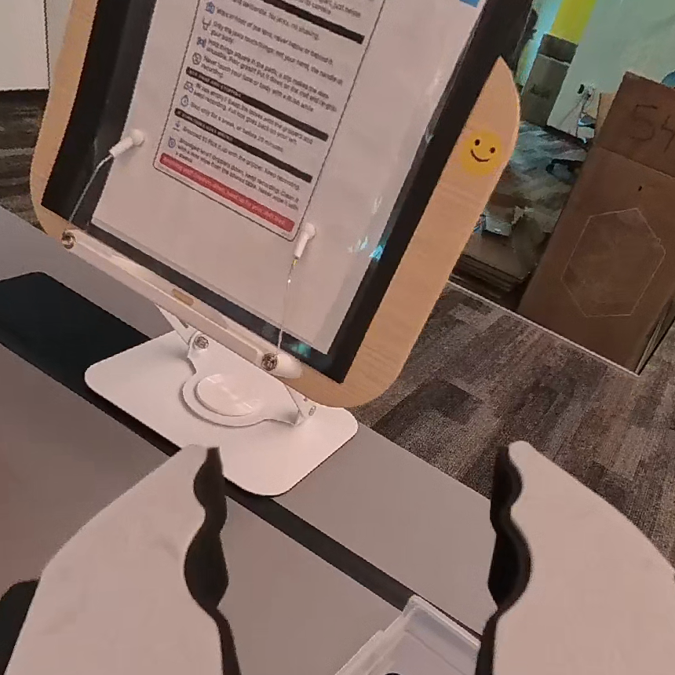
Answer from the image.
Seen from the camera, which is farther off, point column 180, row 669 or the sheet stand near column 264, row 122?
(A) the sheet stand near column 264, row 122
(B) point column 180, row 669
A
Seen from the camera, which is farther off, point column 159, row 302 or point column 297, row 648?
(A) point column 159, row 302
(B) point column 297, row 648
A
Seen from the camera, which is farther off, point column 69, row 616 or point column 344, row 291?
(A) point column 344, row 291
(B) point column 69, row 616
A
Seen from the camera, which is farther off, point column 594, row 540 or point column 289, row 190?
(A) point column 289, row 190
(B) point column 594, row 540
A
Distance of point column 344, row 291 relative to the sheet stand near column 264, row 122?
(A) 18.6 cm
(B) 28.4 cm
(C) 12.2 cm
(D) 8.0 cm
C
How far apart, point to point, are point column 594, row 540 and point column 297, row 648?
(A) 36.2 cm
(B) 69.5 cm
A
